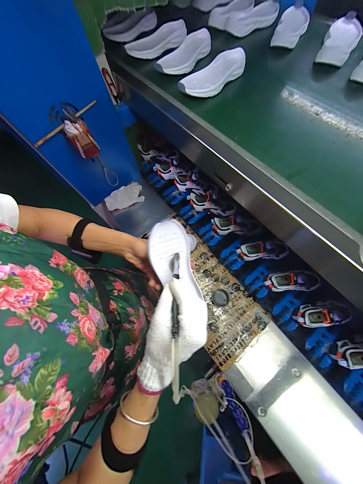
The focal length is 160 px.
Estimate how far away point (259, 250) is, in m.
0.60
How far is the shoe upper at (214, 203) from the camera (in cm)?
72.4
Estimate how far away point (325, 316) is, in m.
0.51
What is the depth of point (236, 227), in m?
0.65
